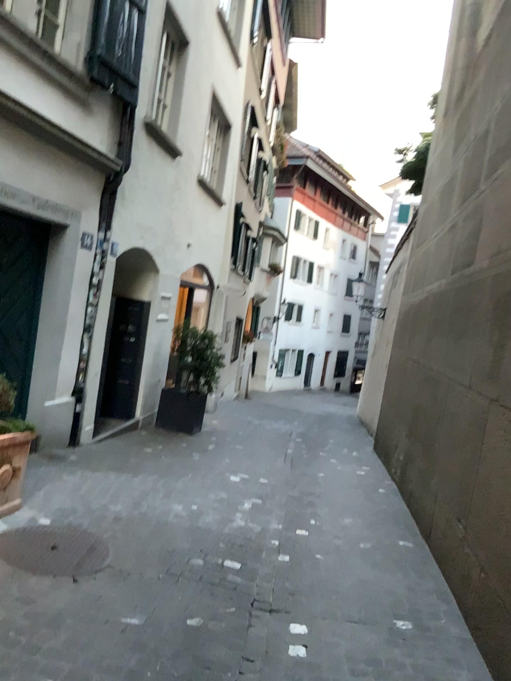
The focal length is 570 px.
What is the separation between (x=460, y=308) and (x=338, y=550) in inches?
89.2

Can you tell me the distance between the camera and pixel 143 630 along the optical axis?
2674mm

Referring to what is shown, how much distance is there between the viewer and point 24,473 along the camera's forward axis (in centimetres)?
475

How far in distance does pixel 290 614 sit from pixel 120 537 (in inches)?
50.5

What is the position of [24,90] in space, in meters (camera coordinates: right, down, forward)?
(-1.75, -1.84, 4.33)

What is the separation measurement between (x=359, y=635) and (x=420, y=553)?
5.11 ft

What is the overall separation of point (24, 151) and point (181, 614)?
3719 mm

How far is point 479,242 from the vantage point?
4.69 m

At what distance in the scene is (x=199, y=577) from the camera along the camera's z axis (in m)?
3.38

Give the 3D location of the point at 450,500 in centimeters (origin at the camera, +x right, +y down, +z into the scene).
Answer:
(139, 119, 407)

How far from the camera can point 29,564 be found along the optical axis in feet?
10.3

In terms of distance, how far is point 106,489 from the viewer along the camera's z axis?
4.72 metres

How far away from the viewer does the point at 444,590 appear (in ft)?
12.1

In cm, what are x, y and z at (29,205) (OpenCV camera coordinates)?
(-187, -107, 475)

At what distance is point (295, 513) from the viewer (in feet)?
16.3

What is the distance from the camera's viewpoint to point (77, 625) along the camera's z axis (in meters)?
2.61
